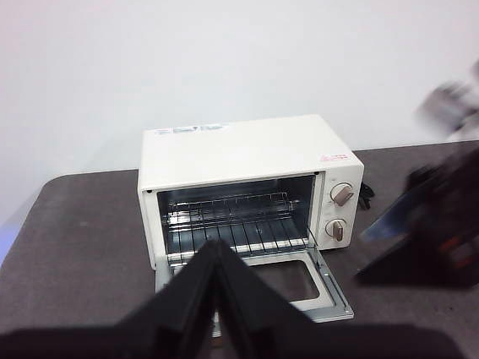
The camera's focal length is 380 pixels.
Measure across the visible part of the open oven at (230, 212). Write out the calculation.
Real span: about 36.4 cm
Opposite edges: (140, 206), (354, 221)
Apparent span = sqrt((354 - 140)^2 + (221 - 206)^2) = 215 px
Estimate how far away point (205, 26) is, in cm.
85.7
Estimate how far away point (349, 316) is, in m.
0.56
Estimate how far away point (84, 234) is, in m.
0.81
